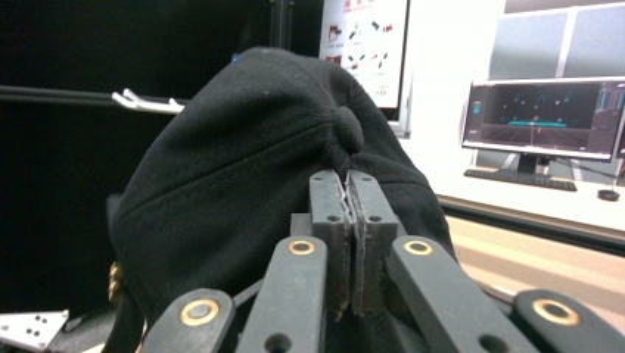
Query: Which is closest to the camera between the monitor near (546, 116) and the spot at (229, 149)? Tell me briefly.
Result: Pretty sure it's the spot at (229, 149).
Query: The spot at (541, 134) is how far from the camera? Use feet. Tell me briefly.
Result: 4.7 ft or so.
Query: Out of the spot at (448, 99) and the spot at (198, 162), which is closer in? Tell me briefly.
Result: The spot at (198, 162) is closer to the camera.
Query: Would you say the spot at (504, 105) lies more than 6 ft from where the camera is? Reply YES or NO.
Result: NO.
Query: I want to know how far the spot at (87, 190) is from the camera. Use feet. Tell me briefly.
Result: Roughly 3.9 ft.
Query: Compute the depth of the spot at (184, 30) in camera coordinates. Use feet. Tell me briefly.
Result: It's roughly 4.1 ft from the lens.
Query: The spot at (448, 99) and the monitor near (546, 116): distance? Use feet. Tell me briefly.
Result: Around 1.7 ft.
